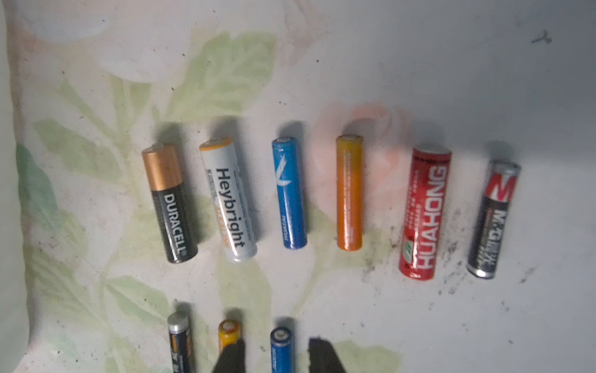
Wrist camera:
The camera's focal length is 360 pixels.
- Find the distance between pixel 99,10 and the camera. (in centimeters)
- That's 13.8 centimeters.
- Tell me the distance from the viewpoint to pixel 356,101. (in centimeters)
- Roughly 14.2 centimeters.
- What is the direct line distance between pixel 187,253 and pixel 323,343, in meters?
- The distance is about 0.084 meters.
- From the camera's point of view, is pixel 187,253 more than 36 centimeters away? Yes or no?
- No
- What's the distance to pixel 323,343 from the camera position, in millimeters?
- That's 96 millimeters.
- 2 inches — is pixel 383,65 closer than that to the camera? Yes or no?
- No
